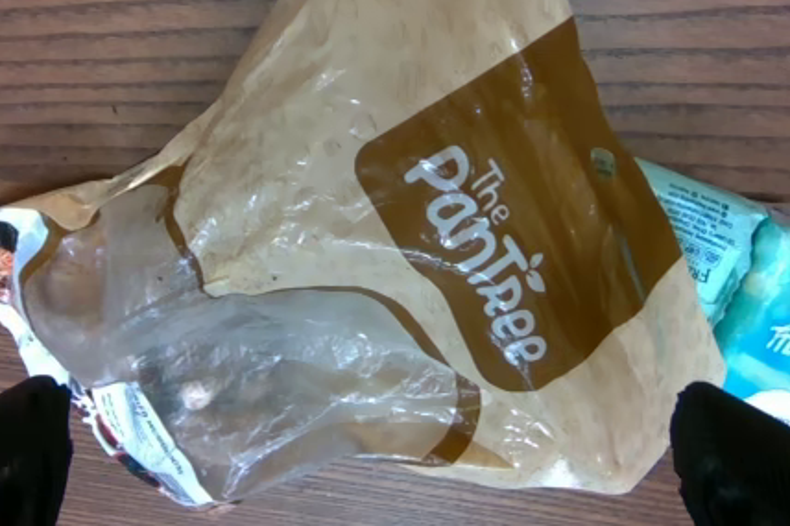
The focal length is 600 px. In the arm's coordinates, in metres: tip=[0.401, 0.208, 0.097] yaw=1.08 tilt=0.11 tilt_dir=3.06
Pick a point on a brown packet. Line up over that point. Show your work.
Brown packet: pixel (377, 279)
Where the gripper would land: (394, 290)
Error right in the picture ≈ -0.005 m
Error up in the picture ≈ 0.002 m
Picture right, in the arm's axes = (cos(yaw), sin(yaw)) = (cos(1.08), sin(1.08)) = (0.471, 0.882)
Picture up, in the arm's axes = (-sin(yaw), cos(yaw)) = (-0.882, 0.471)
Move = error right × picture right + error up × picture up = -0.005 × (0.471, 0.882) + 0.002 × (-0.882, 0.471) = (-0.004, -0.003) m
Goal = tip + move = (0.401, 0.208) + (-0.004, -0.003) = (0.397, 0.205) m
Distance to move = √((-0.004)² + (-0.003)²) = 0.005 m
Lined up to begin with (within 0.02 m)? 0.005 < 0.02, so yes
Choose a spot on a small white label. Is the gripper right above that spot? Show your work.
Small white label: pixel (126, 414)
Where the gripper would land: (394, 290)
Error right in the picture ≈ -0.084 m
Error up in the picture ≈ -0.062 m
Picture right, in the arm's axes = (cos(yaw), sin(yaw)) = (cos(1.08), sin(1.08)) = (0.471, 0.882)
Picture up, in the arm's axes = (-sin(yaw), cos(yaw)) = (-0.882, 0.471)
Move = error right × picture right + error up × picture up = -0.084 × (0.471, 0.882) + (-0.062) × (-0.882, 0.471) = (0.015, -0.103) m
Goal = tip + move = (0.401, 0.208) + (0.015, -0.103) = (0.416, 0.105) m
Distance to move = √(0.015² + (-0.103)²) = 0.104 m
Lined up (within 0.02 m)? 0.104 ≥ 0.02, so no
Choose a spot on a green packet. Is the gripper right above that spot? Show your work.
Green packet: pixel (717, 218)
Where the gripper would land: (394, 290)
Error right in the picture ≈ 0.083 m
Error up in the picture ≈ 0.007 m
Picture right, in the arm's axes = (cos(yaw), sin(yaw)) = (cos(1.08), sin(1.08)) = (0.471, 0.882)
Picture up, in the arm's axes = (-sin(yaw), cos(yaw)) = (-0.882, 0.471)
Move = error right × picture right + error up × picture up = 0.083 × (0.471, 0.882) + 0.007 × (-0.882, 0.471) = (0.033, 0.077) m
Goal = tip + move = (0.401, 0.208) + (0.033, 0.077) = (0.434, 0.285) m
Distance to move = √(0.033² + 0.077²) = 0.084 m
Lined up (within 0.02 m)? 0.084 ≥ 0.02, so no
